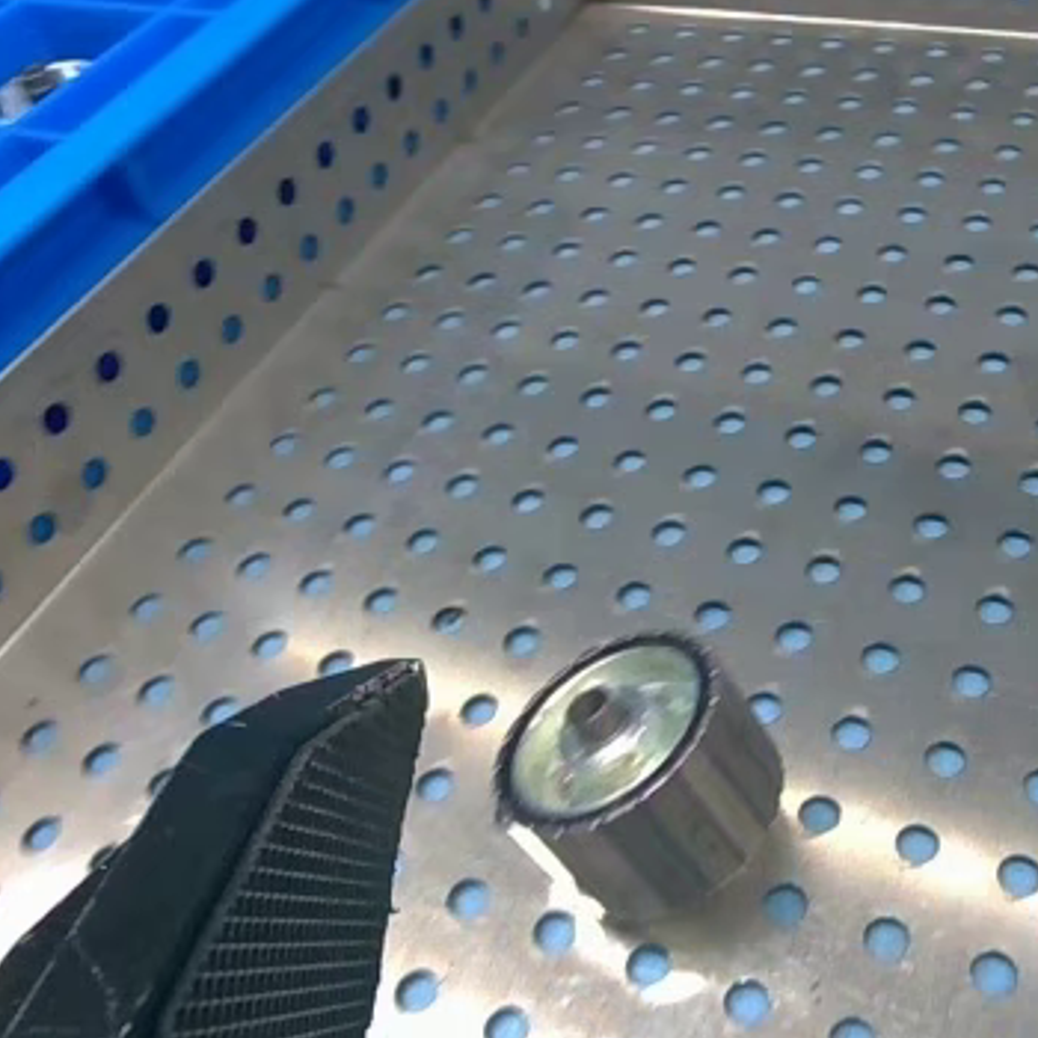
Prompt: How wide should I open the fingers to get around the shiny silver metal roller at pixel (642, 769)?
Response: approx. 3.9 cm

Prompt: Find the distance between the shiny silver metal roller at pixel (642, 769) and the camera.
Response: approx. 15.8 cm

